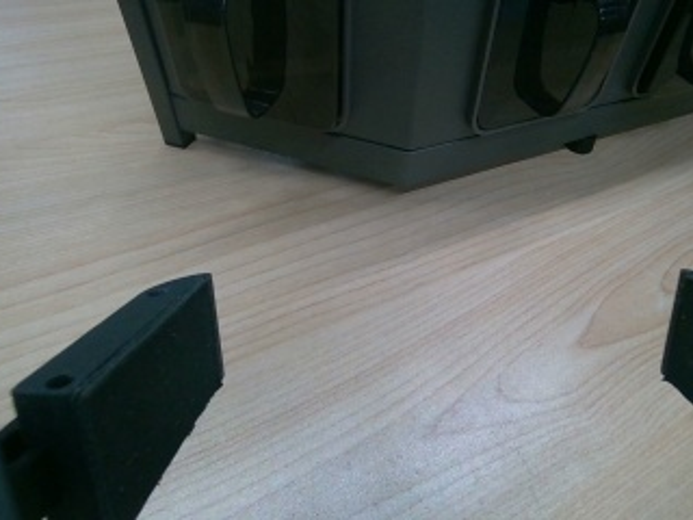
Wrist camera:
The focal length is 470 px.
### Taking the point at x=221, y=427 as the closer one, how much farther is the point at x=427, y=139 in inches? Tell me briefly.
by 1.9 inches

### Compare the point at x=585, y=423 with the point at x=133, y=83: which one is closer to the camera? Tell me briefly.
It's the point at x=585, y=423.

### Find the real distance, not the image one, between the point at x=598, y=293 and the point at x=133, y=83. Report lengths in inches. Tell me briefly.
They're about 10.8 inches apart.

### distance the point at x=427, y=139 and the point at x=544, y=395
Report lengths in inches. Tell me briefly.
The distance is about 4.3 inches.

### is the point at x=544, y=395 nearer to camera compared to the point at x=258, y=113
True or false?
True.

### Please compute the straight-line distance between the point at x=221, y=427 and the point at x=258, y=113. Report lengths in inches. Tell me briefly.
Just about 4.4 inches.

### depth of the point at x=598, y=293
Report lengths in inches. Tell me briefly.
Its depth is about 7.0 inches.

